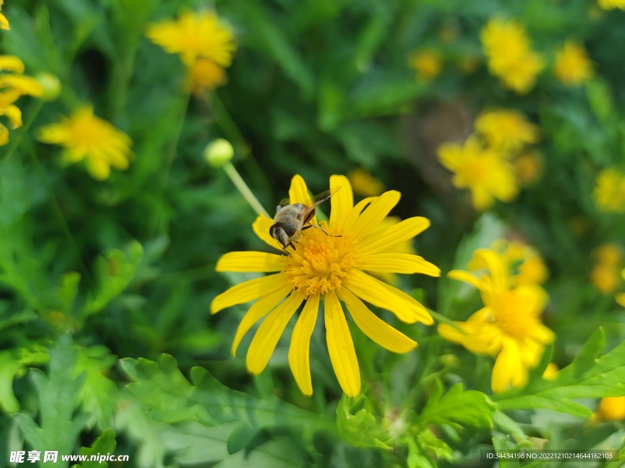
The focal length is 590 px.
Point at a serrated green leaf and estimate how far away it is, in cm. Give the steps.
Location: (210, 399)
Edge pixels: (122, 367), (331, 427)
Span in the image = √((331 - 122)² + (427 - 367)²) = 217 px
True span ≈ 4.4 cm
Depth = focal length · true span / span in the image = 590 · 4.4 / 217 = 12.0 cm
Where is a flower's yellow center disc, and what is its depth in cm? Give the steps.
Location: (320, 260)
Edge pixels: (293, 286), (348, 234)
Span in the image = √((348 - 293)² + (286 - 234)²) = 76 px
True span ≈ 1.5 cm
Depth = focal length · true span / span in the image = 590 · 1.5 / 76 = 11.6 cm
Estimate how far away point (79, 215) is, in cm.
17.6
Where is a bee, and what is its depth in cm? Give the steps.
Location: (296, 218)
Edge pixels: (273, 237), (339, 186)
Span in the image = √((339 - 273)² + (237 - 186)²) = 83 px
True span ≈ 1.7 cm
Depth = focal length · true span / span in the image = 590 · 1.7 / 83 = 12.1 cm
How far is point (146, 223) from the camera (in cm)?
17.9
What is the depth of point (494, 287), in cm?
14.7
